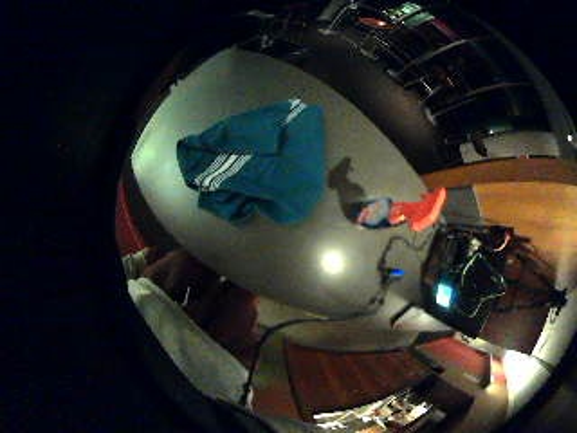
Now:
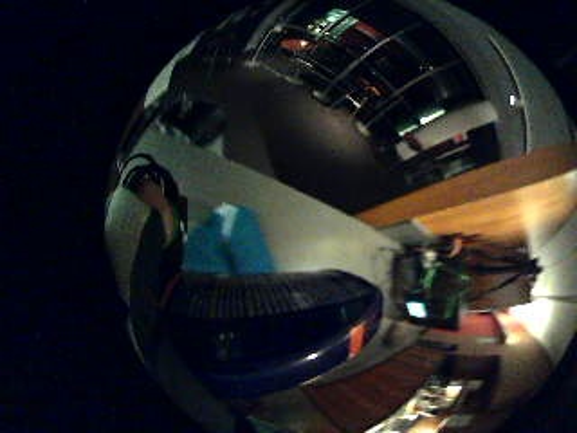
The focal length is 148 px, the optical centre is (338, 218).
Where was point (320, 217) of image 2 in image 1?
[391, 154]
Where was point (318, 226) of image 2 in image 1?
[387, 161]
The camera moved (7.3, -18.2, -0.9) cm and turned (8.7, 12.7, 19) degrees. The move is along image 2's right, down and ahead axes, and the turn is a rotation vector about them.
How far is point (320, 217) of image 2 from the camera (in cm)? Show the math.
Same point in image 1: (391, 154)
Lens distortion: too large to triangulate
Estimated depth: about 54.2 cm
